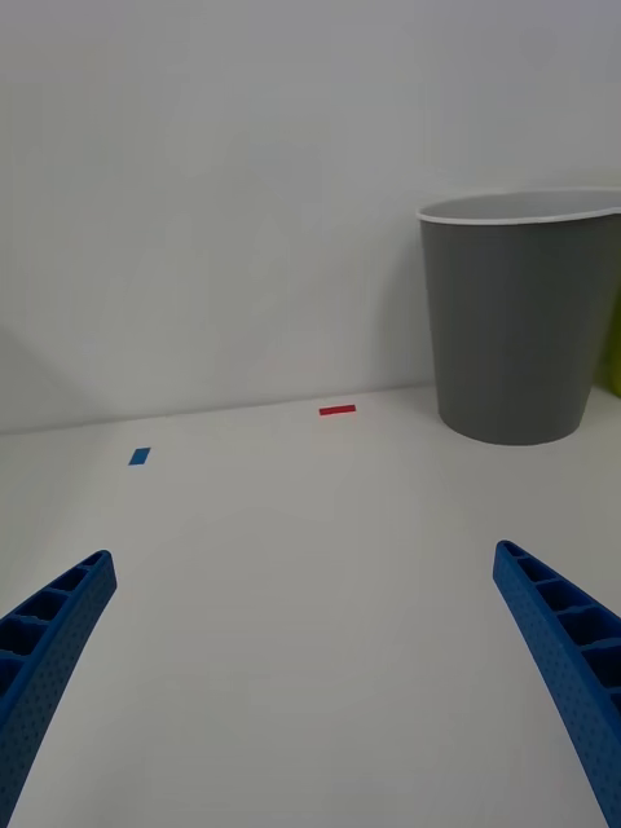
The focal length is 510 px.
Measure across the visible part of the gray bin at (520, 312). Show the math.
Real size ≈ 28.2 cm
Opposite edges: (518, 192), (536, 443)
Size in the image = √((536 − 518)² + (443 − 192)²) = 252 px
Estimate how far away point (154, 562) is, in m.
0.438
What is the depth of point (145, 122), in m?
0.525
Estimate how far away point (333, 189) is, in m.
0.566
